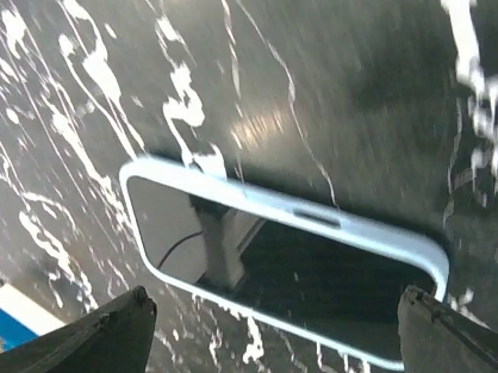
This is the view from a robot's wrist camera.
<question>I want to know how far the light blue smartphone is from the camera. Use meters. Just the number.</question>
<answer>0.197</answer>
